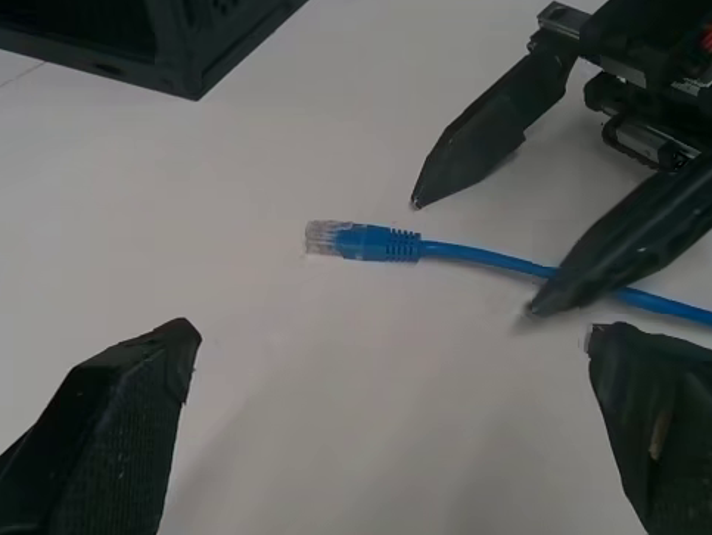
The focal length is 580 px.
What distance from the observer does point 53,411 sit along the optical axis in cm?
6.7

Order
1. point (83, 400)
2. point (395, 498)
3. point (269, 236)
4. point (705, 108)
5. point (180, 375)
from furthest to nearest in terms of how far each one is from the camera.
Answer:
point (269, 236) → point (705, 108) → point (395, 498) → point (180, 375) → point (83, 400)

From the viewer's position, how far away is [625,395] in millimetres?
87

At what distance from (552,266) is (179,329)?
0.143 meters

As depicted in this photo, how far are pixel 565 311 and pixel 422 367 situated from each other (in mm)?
47

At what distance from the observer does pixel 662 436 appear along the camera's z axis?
3.04 inches

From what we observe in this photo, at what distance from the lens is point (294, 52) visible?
311 mm

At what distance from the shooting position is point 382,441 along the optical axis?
0.160 meters

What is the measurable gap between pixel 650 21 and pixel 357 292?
0.398ft

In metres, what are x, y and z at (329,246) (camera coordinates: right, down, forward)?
(-0.010, -0.007, 0.209)

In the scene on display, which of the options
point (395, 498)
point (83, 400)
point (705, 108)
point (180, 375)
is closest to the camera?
point (83, 400)

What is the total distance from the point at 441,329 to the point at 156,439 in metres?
0.118

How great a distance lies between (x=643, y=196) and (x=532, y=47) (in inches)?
3.19

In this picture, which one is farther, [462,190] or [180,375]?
[462,190]

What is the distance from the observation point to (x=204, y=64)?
28.0 cm

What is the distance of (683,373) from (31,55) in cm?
35.2

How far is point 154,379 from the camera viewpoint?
82mm

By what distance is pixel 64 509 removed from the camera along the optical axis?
57 millimetres

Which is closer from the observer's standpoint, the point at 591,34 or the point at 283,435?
the point at 283,435

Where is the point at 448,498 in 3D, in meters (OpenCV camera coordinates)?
(0.024, 0.059, 0.146)

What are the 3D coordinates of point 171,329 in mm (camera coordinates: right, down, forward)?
(-31, 10, 97)

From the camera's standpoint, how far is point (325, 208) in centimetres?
22.4

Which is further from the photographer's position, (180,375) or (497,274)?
(497,274)
